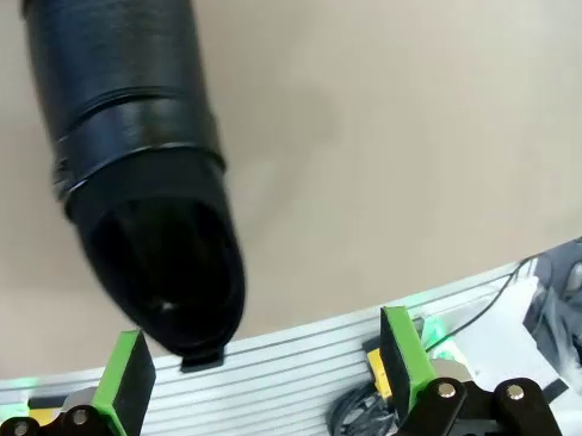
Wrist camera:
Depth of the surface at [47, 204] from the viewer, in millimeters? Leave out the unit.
238
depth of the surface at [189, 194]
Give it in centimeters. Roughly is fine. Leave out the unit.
16
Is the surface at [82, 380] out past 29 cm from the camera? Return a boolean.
true
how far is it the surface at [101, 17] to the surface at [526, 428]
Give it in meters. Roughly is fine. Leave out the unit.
0.20
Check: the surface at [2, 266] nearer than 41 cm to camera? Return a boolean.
true
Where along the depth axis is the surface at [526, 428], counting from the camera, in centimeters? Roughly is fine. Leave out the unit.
9
